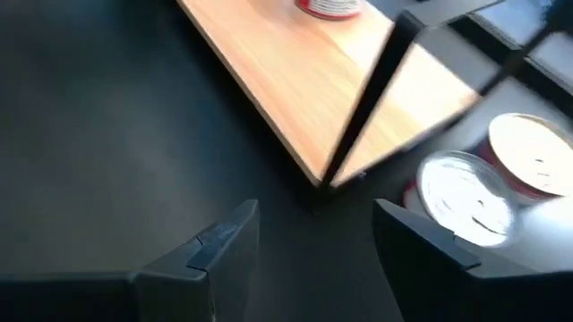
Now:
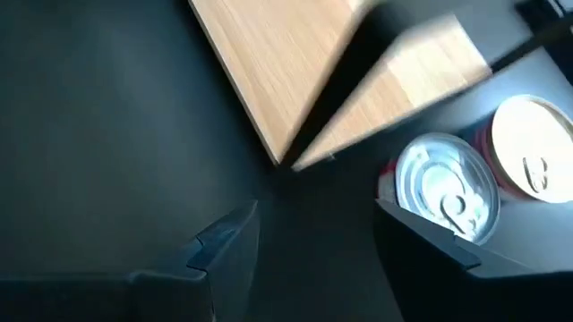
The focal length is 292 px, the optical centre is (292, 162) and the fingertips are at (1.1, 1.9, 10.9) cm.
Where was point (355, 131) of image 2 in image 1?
[379, 151]
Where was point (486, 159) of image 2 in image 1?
[496, 167]
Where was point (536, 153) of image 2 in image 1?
[536, 156]
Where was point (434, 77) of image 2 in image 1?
[435, 105]
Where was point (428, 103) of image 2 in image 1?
[436, 124]
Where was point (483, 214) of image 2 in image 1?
[507, 215]
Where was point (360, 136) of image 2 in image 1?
[383, 155]
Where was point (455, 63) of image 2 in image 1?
[449, 92]
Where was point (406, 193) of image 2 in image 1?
[432, 202]
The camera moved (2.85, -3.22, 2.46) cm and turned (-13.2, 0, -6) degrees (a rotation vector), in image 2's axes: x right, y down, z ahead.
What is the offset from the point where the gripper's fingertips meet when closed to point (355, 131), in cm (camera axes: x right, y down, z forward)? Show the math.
In image 1: (379, 151)
Lens distortion: small
Without the rotation = (379, 151) rotated by (13.2, 0, 6) degrees = (386, 92)
Shift in y = 92 - 131 = -39 px
Pixels from centre = 92 - 162 = -70 px
Depth = (focal length * move down - pixels from centre * move ahead) / shift = (292 * (-3.22) - (-70) * 2.46) / (-39) = (-940.24 - (-172.2)) / (-39) = -768.04 / (-39) = 19.7 cm
Right of the camera = (x - centre x) * depth / focal length = (355 - 292) * 19.7 / 292 = 4.3 cm
Down from the camera = (y - centre y) * depth / focal length = (131 - 162) * 19.7 / 292 = -2.1 cm
From the fingertips = (right, down, depth) - fingertips = (4.3, -2.1, 19.7) - (1.1, 1.9, 10.9) = (3.2, -4.0, 8.8) cm
Is that point where the fingertips would close? no
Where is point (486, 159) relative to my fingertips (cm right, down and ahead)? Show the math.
In image 1: (496, 167)
Lens distortion: small
Without the rotation = (496, 167) rotated by (13.2, 0, 6) degrees = (501, 121)
Shift in y = 121 - 159 = -38 px
Pixels from centre = 121 - 162 = -41 px
Depth = (focal length * move down - pixels from centre * move ahead) / shift = (292 * (-3.22) - (-41) * 2.46) / (-38) = (-940.24 - (-100.86)) / (-38) = -839.38 / (-38) = 22.1 cm
Right of the camera ≈ 14.9 cm
Down from the camera ≈ -0.2 cm
From the fingertips = (right, down, depth) - fingertips = (14.9, -0.2, 22.1) - (1.1, 1.9, 10.9) = (13.8, -2.1, 11.2) cm
Is that point where the fingertips would close? no
